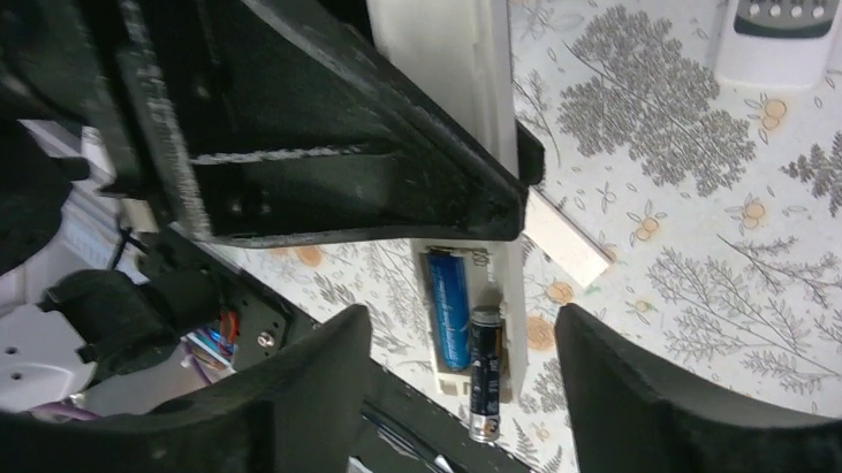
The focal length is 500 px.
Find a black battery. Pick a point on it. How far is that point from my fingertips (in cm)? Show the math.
Where the fingertips would meet: pixel (462, 314), depth ≈ 14.9 cm
Black battery: pixel (485, 363), depth ≈ 15.1 cm
Ahead = object depth − fingertip depth = 15.1 − 14.9 = 0.2 cm
Right of the fingertips ≈ 0.7 cm
Down from the fingertips ≈ 1.5 cm
Straight-line distance = √(ahead² + right² + down²) = √(0.2² + 0.7² + 1.5²) = 1.7 cm
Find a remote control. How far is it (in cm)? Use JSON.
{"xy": [457, 40], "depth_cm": 11.1}
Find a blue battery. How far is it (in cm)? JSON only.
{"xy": [446, 297], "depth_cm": 15.0}
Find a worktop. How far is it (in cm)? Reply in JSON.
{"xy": [721, 201], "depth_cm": 30.8}
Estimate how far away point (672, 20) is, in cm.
28.9
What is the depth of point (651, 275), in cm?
33.8
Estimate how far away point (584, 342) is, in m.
0.119
